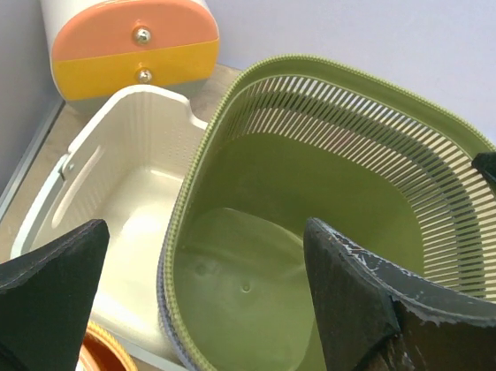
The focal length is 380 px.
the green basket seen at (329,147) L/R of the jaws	right
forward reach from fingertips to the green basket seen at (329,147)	180 mm
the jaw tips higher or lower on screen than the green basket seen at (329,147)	lower
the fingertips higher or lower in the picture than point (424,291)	higher
